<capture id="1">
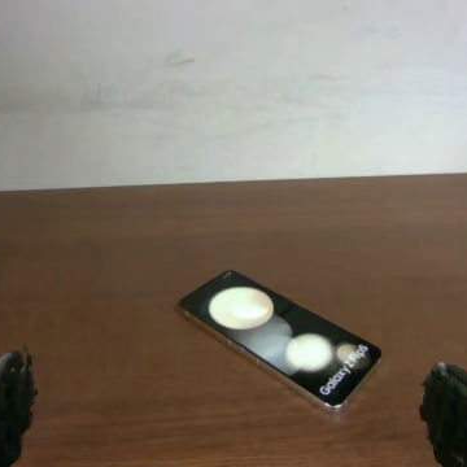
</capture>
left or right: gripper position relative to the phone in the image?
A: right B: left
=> B
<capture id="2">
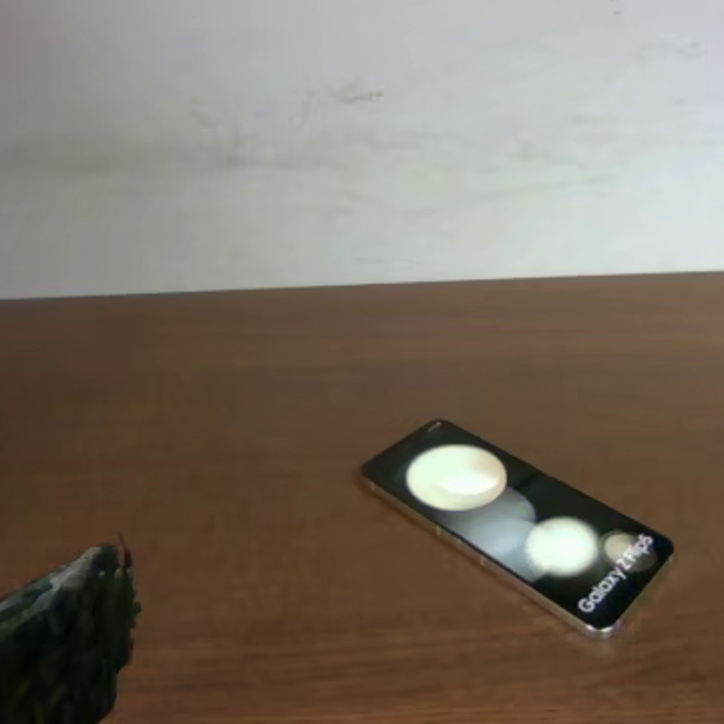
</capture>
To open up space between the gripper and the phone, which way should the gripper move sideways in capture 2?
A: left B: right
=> A
